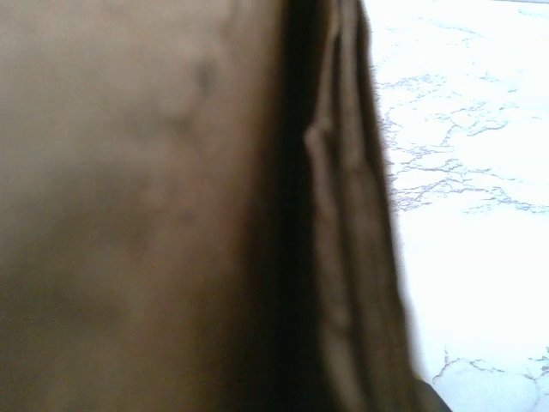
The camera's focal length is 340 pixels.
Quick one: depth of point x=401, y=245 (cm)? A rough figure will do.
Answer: 20
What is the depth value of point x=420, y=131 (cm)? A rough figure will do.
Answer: 24
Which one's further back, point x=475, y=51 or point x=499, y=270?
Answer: point x=475, y=51
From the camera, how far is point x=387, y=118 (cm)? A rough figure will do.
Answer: 25
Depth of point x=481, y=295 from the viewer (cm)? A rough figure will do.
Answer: 18
